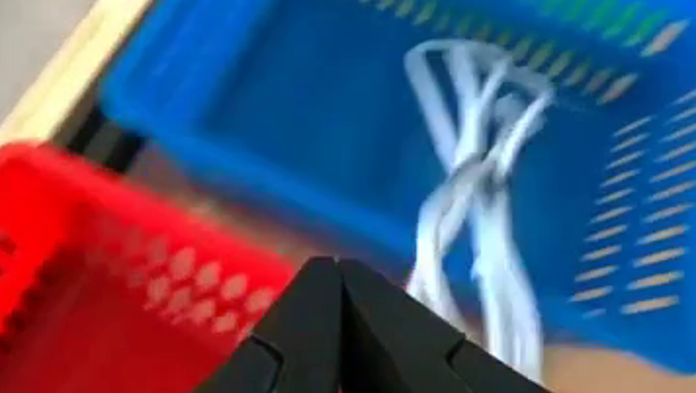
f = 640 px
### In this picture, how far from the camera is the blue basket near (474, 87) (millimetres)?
The camera is 215 mm from the blue basket near (474, 87).

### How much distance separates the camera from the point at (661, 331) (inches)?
Maybe 6.1 in.

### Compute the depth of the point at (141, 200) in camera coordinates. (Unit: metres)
The depth is 0.137 m.

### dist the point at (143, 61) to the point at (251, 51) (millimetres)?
Approximately 57 mm.

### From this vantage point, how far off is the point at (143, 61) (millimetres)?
154 mm or so.

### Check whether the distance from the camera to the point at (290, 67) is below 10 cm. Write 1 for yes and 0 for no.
0

